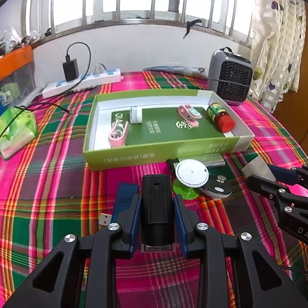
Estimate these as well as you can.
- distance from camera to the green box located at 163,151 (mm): 168
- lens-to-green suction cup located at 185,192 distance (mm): 153
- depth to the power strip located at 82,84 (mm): 350
